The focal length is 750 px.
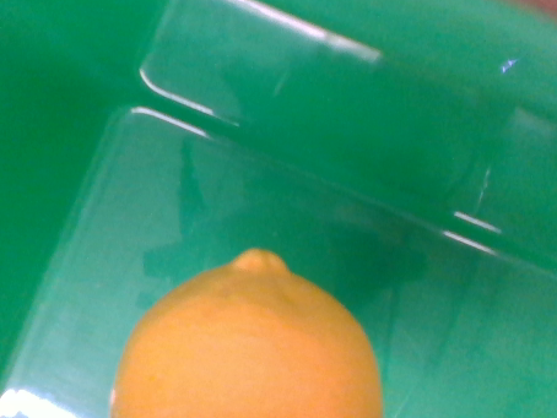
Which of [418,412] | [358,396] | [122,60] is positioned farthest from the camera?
[418,412]

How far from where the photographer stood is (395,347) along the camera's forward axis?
0.745ft

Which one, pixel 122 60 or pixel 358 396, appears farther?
pixel 122 60

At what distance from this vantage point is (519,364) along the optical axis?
0.227 meters

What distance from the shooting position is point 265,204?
22.4 cm

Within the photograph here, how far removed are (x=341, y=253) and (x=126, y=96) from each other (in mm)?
79

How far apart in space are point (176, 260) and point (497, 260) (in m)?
0.095

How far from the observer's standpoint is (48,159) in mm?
200

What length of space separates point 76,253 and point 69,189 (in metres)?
0.021

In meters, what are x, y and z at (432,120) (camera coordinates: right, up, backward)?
(0.045, 0.026, -0.219)

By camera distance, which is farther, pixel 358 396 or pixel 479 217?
pixel 479 217

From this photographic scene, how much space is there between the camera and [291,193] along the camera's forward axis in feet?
0.733

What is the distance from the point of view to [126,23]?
0.203 metres

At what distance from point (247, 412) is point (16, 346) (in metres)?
0.127

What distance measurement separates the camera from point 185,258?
22.6 centimetres

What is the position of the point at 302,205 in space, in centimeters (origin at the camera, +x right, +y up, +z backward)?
(0.7, 0.1, -22.4)

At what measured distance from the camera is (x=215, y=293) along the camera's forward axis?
0.458 ft

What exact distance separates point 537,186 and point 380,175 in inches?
1.78

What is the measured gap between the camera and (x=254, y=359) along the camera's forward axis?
128 millimetres

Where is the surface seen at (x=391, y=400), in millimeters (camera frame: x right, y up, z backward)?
(34, -58, -229)

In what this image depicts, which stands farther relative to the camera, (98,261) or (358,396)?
(98,261)

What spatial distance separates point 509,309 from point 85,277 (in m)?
0.127

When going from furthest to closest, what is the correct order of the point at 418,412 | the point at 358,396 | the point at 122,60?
the point at 418,412, the point at 122,60, the point at 358,396
